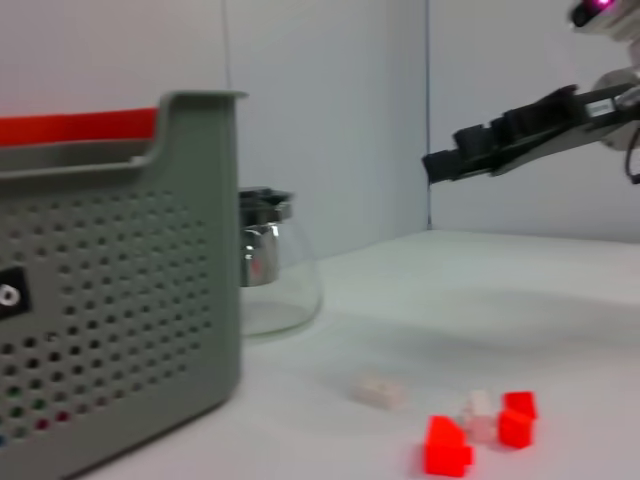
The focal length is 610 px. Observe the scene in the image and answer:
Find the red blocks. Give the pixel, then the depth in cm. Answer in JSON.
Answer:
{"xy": [446, 448], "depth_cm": 30.2}

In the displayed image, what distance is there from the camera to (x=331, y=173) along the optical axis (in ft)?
2.676

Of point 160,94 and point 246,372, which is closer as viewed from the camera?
point 246,372

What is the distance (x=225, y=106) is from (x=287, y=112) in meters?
0.395

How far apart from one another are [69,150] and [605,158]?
26.02 inches

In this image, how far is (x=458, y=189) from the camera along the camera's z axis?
955 millimetres

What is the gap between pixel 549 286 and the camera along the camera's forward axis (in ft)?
2.046

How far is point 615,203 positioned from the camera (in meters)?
0.814

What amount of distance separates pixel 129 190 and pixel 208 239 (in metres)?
0.060

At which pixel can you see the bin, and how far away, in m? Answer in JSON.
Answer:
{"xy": [119, 301], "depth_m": 0.318}

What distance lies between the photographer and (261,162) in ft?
2.379

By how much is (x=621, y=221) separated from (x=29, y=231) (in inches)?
29.80

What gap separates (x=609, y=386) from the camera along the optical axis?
1.283 feet

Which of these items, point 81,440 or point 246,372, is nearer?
point 81,440

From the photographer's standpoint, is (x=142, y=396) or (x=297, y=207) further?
(x=297, y=207)

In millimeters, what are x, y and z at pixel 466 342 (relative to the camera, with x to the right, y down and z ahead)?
(120, 78, 481)

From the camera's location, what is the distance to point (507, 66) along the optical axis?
34.40 inches

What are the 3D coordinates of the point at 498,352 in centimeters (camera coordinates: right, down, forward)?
(13.8, 8.1, 45.8)

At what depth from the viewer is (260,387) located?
421 mm
